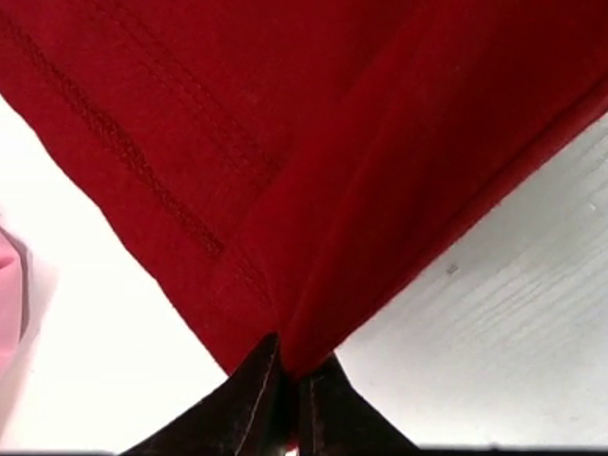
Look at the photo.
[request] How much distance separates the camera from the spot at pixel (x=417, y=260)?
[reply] ~14.3 cm
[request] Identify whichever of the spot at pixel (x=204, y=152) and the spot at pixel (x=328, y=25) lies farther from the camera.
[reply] The spot at pixel (x=204, y=152)
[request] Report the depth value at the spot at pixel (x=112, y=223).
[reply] ~18.2 cm
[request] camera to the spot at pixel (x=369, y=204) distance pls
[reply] ~14.1 cm
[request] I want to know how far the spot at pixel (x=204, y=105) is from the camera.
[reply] ~15.5 cm
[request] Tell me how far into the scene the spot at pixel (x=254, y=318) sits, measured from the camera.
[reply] ~17.2 cm
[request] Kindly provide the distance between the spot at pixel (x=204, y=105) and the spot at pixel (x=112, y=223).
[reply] ~5.1 cm
